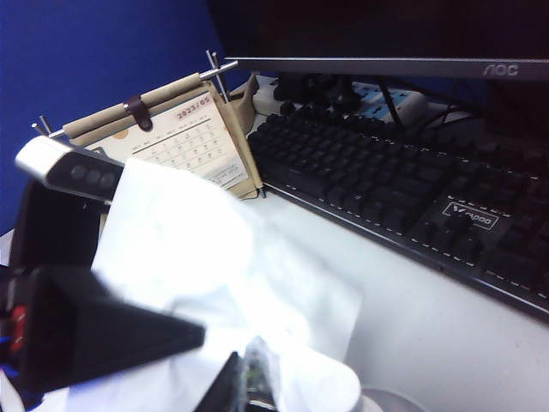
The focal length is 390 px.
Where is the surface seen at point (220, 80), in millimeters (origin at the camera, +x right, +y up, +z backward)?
(-68, 143, -450)

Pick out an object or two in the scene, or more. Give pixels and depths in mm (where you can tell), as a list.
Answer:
- black keyboard (403, 193): 361 mm
- tissue (224, 267)
- desk calendar (176, 138): 447 mm

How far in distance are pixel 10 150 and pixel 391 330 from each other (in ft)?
1.853

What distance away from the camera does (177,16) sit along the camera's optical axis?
649 mm

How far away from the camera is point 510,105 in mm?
383

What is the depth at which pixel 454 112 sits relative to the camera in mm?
491

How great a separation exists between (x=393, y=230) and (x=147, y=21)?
1.702 feet

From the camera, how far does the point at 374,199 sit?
0.372 m

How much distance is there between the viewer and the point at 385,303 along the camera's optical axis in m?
0.328

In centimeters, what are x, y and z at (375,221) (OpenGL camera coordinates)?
(8.9, -1.5, -36.1)

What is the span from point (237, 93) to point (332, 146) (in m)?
0.318

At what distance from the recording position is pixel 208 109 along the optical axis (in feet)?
1.460

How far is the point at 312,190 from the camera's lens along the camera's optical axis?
0.420m

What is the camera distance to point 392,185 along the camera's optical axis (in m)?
0.376

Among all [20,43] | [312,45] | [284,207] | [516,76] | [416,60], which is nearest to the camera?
[516,76]

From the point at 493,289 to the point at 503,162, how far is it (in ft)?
0.401

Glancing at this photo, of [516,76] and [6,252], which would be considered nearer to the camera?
[516,76]

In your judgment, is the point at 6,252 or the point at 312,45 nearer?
the point at 312,45
